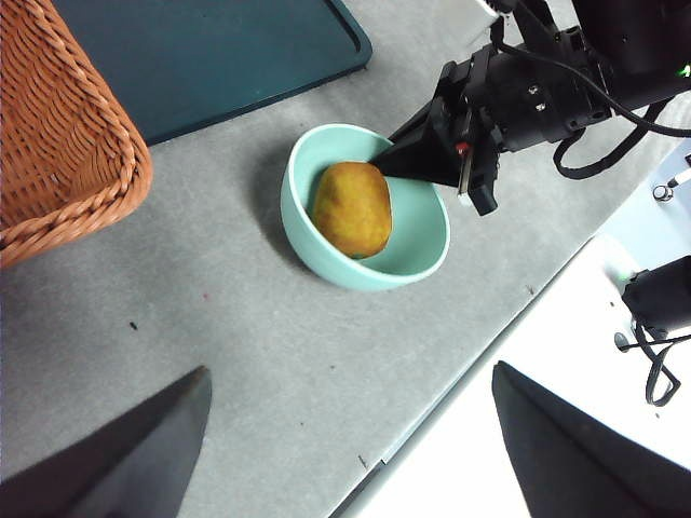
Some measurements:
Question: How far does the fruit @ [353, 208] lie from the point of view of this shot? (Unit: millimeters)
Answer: 317

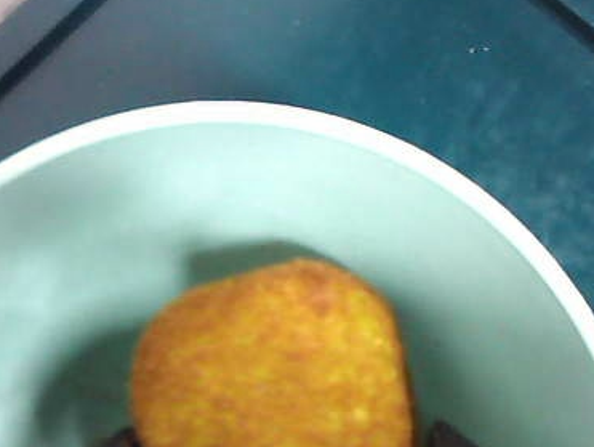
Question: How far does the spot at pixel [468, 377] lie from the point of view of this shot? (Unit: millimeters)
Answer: 132

